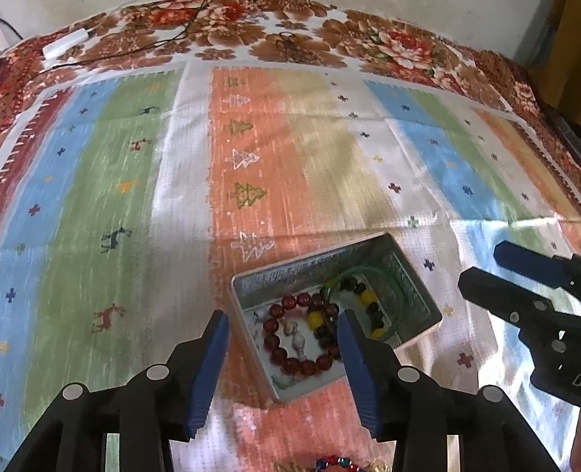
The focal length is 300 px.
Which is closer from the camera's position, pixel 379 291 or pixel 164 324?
pixel 164 324

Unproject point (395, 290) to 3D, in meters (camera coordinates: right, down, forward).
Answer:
(0.094, 0.048, 0.249)

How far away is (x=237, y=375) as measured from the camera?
0.217m

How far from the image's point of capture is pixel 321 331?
0.248 meters

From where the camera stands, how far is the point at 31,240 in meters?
0.244

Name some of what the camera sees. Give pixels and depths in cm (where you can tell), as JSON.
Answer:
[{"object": "dark red bead bracelet", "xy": [302, 304]}, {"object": "small metal tin", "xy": [410, 284], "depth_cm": 22.8}]

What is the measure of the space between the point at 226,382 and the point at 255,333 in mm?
49

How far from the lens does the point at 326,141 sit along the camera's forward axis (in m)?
0.411

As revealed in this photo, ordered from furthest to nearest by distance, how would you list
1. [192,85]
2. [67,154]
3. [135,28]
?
[135,28], [192,85], [67,154]

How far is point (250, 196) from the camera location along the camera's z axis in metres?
0.330

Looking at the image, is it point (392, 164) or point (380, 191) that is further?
point (392, 164)

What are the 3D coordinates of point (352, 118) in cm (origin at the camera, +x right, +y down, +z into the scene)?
(10.4, -19.8, 46.2)

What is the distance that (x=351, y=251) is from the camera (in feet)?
0.809

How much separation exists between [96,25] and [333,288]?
3.130ft

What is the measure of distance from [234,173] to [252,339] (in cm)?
22.7

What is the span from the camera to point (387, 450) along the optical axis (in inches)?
7.54

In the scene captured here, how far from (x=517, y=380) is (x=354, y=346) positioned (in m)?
0.305

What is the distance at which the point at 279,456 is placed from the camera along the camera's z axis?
18.2 cm
